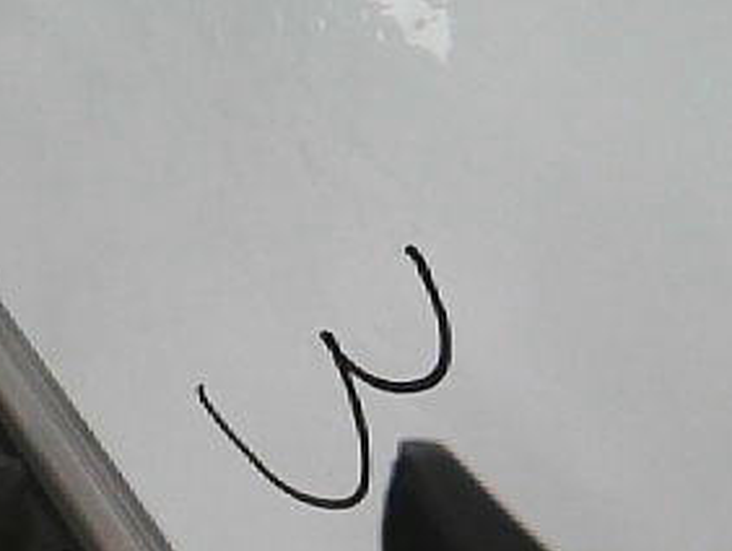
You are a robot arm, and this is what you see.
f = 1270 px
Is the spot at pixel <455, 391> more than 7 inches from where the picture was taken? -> Yep
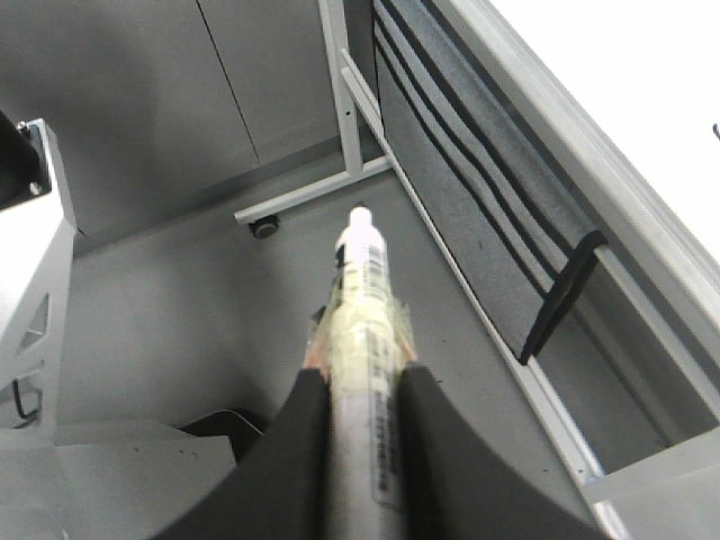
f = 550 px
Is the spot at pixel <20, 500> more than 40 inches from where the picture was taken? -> Nope
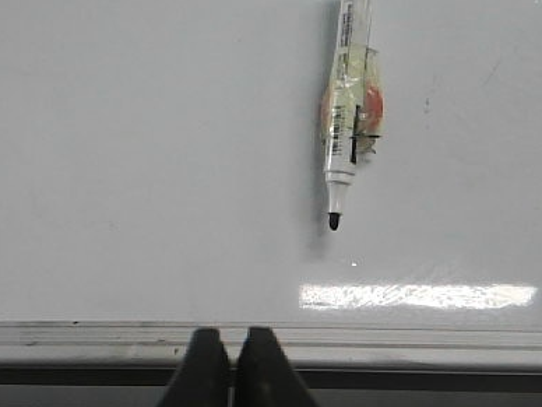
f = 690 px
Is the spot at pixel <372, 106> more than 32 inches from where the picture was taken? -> Nope
